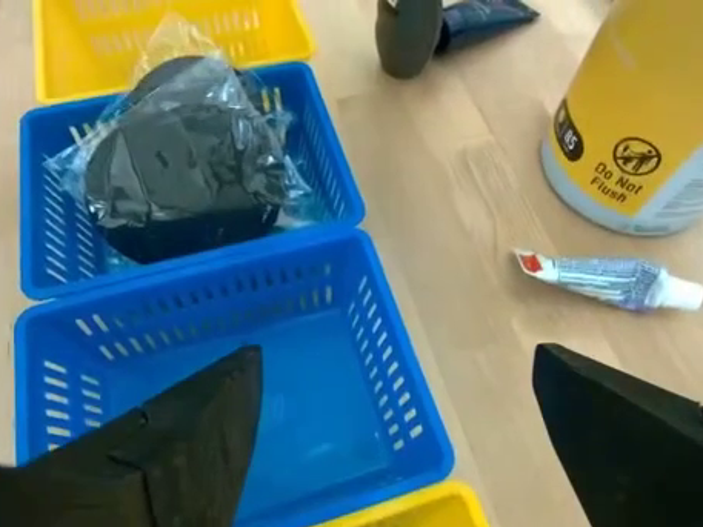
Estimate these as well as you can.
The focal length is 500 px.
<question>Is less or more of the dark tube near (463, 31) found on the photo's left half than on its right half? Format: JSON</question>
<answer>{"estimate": "less"}</answer>
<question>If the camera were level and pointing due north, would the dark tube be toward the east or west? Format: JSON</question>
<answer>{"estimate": "east"}</answer>
